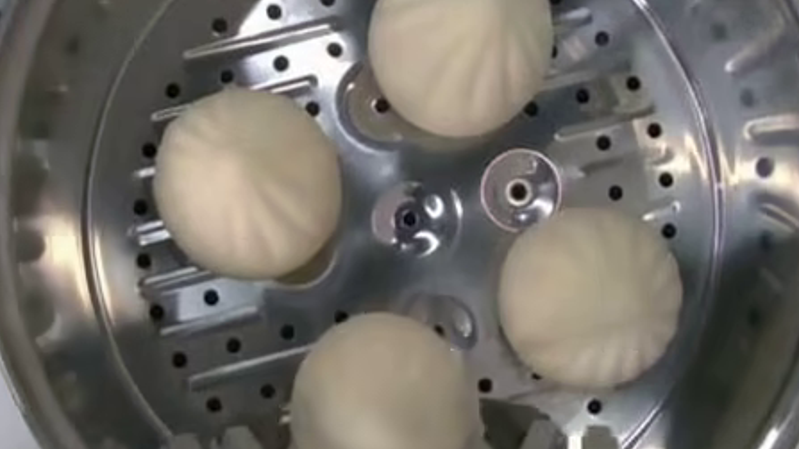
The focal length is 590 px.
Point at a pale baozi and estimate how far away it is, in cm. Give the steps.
Pixel: (247, 172)
Edge pixels: (247, 90), (247, 278)
Apparent size = 278 - 90 = 188 px
Real size ~ 7.2 cm
Depth = focal length * real size / apparent size = 590 * 7.2 / 188 = 22.6 cm
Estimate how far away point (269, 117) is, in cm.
22.2
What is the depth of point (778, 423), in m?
0.196
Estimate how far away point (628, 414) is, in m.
0.249
